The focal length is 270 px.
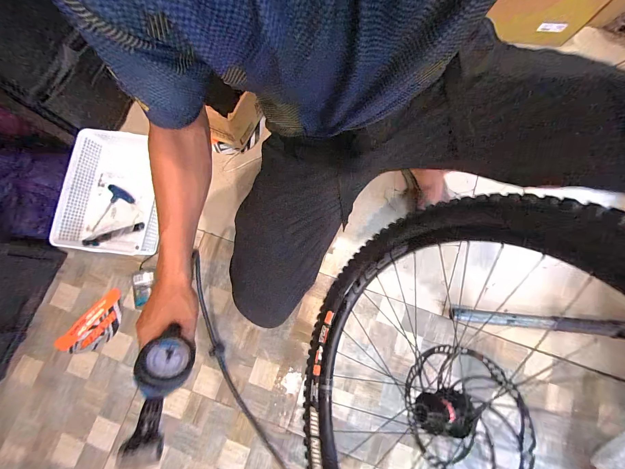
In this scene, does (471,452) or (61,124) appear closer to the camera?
(471,452)

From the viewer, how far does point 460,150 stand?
40.8 cm

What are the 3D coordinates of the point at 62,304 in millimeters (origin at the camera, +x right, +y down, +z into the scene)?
(-693, 195, 745)

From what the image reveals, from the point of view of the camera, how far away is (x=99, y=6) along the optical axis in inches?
7.67

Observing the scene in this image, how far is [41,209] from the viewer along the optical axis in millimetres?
730

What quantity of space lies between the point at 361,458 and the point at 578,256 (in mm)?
658

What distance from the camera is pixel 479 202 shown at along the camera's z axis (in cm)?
44.5

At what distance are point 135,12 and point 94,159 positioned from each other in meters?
0.76

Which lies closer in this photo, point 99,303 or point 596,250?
point 596,250

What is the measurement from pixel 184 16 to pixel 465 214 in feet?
1.51

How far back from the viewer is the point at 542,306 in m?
0.79

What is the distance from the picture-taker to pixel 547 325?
70.4 centimetres

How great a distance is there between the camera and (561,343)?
0.76 metres

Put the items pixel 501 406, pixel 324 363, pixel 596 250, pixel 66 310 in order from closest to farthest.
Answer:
pixel 596 250 < pixel 501 406 < pixel 324 363 < pixel 66 310

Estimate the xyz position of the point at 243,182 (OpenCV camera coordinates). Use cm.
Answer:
(-20.7, -15.7, 81.0)

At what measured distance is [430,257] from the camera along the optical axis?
0.77 metres

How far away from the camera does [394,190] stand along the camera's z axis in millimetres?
789

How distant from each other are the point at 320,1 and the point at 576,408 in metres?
1.04

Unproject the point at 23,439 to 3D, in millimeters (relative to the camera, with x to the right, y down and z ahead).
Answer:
(-737, 523, 687)

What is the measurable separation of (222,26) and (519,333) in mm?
1089

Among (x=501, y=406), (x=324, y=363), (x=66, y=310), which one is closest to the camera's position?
(x=501, y=406)

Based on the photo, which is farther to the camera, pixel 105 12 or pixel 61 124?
pixel 61 124

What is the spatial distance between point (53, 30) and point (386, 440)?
1227 mm
